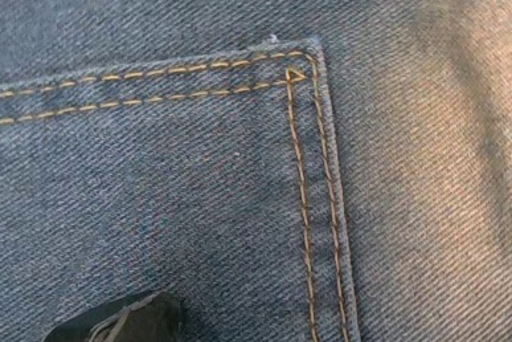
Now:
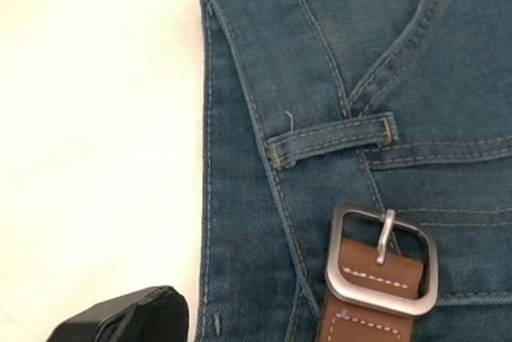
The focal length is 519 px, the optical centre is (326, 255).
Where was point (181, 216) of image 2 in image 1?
out of view
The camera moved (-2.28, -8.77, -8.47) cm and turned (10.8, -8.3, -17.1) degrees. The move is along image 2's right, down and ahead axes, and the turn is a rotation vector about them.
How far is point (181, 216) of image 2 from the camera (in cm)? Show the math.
Same point in image 1: out of view, so can't triangulate
Depth by eye ≈ 18.3 cm
